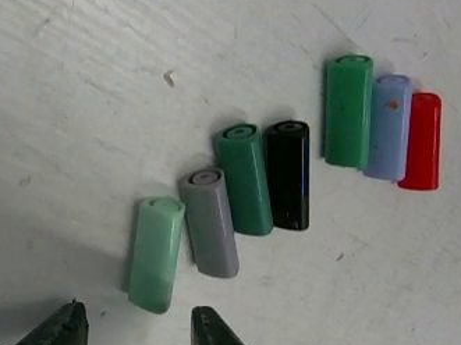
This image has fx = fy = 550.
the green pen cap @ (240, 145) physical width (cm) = 1
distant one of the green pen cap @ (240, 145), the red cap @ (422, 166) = red cap
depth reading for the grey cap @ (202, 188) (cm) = 14
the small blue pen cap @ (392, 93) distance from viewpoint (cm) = 16
